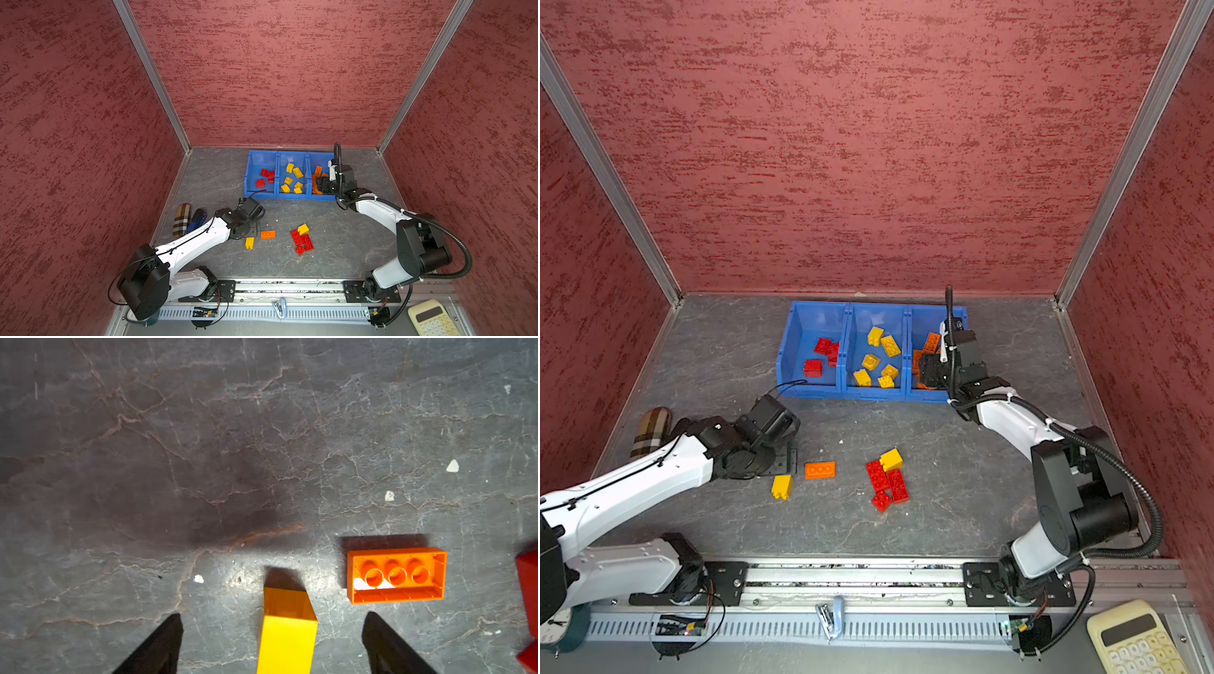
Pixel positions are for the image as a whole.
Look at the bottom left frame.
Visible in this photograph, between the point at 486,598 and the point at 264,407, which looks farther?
the point at 486,598

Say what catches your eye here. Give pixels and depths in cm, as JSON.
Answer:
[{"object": "orange brick", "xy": [398, 575], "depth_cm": 15.2}, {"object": "yellow brick", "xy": [287, 647], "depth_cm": 13.3}]

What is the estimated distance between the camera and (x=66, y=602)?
15.7 cm

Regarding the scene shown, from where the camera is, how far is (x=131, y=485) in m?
0.15

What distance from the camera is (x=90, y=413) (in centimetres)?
13.9

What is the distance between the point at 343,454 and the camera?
0.15 metres

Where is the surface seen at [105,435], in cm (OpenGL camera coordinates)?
(-10.4, 4.2, -14.2)

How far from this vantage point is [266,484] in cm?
14.9

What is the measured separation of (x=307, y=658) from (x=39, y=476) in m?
0.20

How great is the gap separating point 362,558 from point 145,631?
15.9 centimetres

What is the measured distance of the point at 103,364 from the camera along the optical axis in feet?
0.44

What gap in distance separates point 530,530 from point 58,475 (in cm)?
33.1

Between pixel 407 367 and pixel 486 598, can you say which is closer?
pixel 407 367

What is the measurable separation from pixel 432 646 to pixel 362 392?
186mm

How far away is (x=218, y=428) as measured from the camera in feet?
0.47

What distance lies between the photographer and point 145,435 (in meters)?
0.14

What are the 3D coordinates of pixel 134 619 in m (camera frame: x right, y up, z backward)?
(-0.095, -0.075, -0.160)
